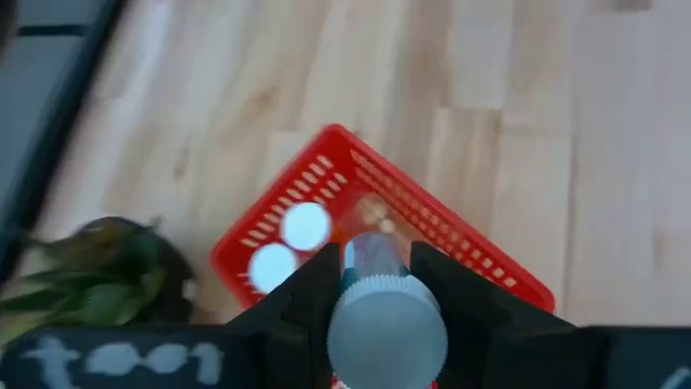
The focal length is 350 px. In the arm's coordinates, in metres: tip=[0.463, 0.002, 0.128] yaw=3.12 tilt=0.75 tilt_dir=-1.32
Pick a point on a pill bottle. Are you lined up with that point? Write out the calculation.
Pill bottle: at (376, 259)
Going straight down, the gripper lands at: (380, 259)
Error right in the image ≈ 0.003 m
Error up in the image ≈ -0.004 m
Image right, in the arm's axes = (cos(yaw), sin(yaw)) = (cos(3.12), sin(3.12)) = (-1.000, 0.022)
Image up, in the arm's axes = (-sin(yaw), cos(yaw)) = (-0.022, -1.000)
Move = error right × image right + error up × image up = 0.003 × (-1.000, 0.022) + (-0.004) × (-0.022, -1.000) = (-0.003, 0.004) m
Goal = tip + move = (0.463, 0.002) + (-0.003, 0.004) = (0.460, 0.006) m
Distance to move = √((-0.003)² + 0.004²) = 0.005 m
Lined up (within 0.02 m)? 0.005 < 0.02, so yes
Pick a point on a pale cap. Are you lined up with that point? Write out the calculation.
Pale cap: at (385, 326)
Going straight down, the gripper lands at: (380, 259)
Error right in the image ≈ 0.006 m
Error up in the image ≈ -0.021 m
Image right, in the arm's axes = (cos(yaw), sin(yaw)) = (cos(3.12), sin(3.12)) = (-1.000, 0.022)
Image up, in the arm's axes = (-sin(yaw), cos(yaw)) = (-0.022, -1.000)
Move = error right × image right + error up × image up = 0.006 × (-1.000, 0.022) + (-0.021) × (-0.022, -1.000) = (-0.006, 0.021) m
Goal = tip + move = (0.463, 0.002) + (-0.006, 0.021) = (0.457, 0.023) m
Distance to move = √((-0.006)² + 0.021²) = 0.022 m
Lined up (within 0.02 m)? 0.022 ≥ 0.02, so no
